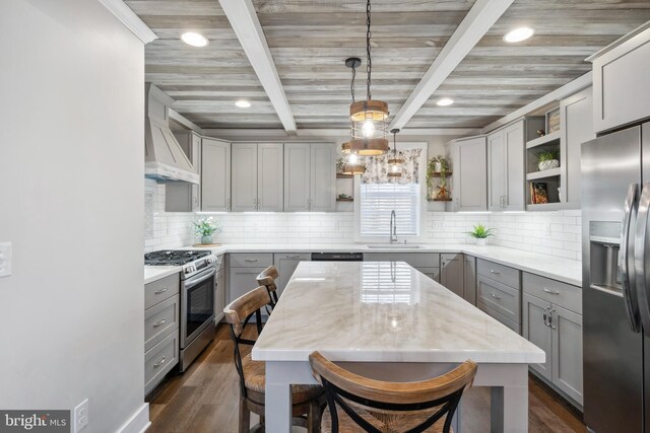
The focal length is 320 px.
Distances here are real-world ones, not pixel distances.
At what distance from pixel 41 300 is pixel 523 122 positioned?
405cm

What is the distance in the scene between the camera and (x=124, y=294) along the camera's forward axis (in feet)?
6.14

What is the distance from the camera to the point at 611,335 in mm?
1768

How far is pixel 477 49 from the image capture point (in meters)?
2.36

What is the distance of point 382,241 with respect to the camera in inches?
184

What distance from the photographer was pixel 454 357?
105cm

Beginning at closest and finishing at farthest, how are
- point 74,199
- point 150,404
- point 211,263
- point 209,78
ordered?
point 74,199
point 150,404
point 209,78
point 211,263

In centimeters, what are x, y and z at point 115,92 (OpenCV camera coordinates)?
(-116, -69, 179)

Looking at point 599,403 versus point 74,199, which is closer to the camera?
point 74,199

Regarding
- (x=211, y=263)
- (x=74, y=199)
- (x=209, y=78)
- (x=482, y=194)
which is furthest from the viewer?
(x=482, y=194)

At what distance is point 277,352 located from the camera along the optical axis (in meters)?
1.06

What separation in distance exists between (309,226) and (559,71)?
128 inches

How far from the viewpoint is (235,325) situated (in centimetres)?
141

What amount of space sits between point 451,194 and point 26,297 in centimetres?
441

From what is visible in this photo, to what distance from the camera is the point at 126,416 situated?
190 cm

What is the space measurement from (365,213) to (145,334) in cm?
317

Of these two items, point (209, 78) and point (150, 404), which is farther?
point (209, 78)

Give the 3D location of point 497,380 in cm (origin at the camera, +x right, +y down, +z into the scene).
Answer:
(57, 55, 107)

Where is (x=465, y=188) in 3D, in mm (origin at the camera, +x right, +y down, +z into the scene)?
(1845, -373, 4238)

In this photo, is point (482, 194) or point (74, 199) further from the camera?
point (482, 194)

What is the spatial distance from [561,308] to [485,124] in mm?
2826

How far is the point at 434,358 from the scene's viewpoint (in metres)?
1.05

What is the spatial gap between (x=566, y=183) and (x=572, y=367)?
1.51 m
